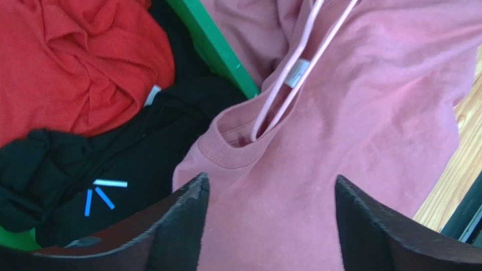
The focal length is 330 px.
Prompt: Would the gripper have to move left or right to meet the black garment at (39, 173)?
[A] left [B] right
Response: [A] left

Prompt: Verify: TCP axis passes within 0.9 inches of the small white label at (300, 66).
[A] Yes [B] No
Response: [B] No

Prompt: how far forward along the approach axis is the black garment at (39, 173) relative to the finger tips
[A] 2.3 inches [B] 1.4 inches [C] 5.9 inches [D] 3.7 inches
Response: [A] 2.3 inches

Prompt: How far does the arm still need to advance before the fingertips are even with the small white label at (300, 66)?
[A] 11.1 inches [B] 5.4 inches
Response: [B] 5.4 inches

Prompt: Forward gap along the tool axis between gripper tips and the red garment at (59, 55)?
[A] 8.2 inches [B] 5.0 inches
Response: [B] 5.0 inches

